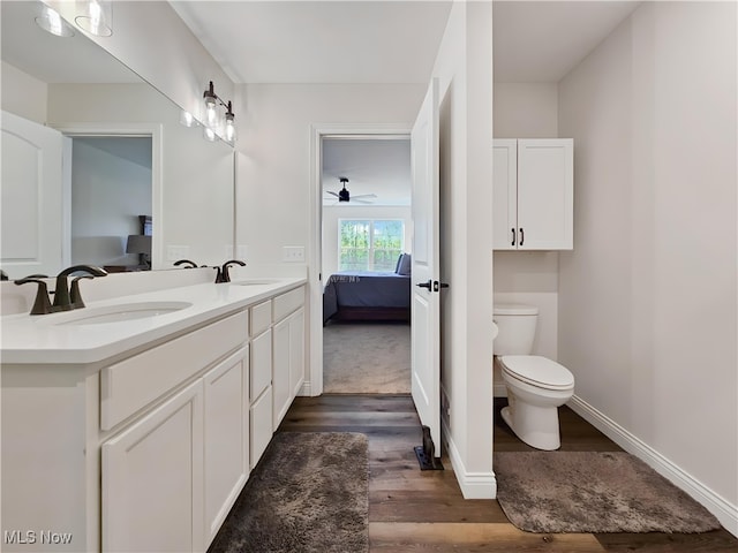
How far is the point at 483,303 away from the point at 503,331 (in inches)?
34.2

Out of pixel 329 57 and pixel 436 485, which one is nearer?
pixel 436 485

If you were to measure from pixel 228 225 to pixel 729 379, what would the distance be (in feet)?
9.47

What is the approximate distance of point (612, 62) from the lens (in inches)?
74.9

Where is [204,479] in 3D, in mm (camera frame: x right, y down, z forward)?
(-504, 624, 988)

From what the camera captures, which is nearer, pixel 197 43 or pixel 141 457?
pixel 141 457

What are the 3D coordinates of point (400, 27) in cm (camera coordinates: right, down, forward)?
(19, -146, 189)

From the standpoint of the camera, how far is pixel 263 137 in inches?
98.4

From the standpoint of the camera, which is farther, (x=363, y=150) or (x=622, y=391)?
(x=363, y=150)

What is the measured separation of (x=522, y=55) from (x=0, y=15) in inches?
98.2

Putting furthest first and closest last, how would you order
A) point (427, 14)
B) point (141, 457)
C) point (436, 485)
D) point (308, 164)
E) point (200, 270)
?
point (308, 164)
point (200, 270)
point (427, 14)
point (436, 485)
point (141, 457)

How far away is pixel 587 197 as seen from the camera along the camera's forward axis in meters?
2.13

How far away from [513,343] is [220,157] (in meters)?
2.44

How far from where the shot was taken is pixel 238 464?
1.24 metres

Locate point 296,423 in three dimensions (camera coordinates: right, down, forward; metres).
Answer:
(-0.47, 0.95, 2.09)

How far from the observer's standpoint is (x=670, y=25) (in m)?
1.54

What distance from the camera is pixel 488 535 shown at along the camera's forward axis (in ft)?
4.06

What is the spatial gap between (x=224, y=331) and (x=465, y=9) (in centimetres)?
168

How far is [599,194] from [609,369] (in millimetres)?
1085

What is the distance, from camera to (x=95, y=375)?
61 centimetres

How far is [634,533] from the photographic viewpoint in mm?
1243

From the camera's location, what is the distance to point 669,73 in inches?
60.9

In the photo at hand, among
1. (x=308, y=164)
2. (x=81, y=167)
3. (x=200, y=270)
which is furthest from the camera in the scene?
(x=308, y=164)
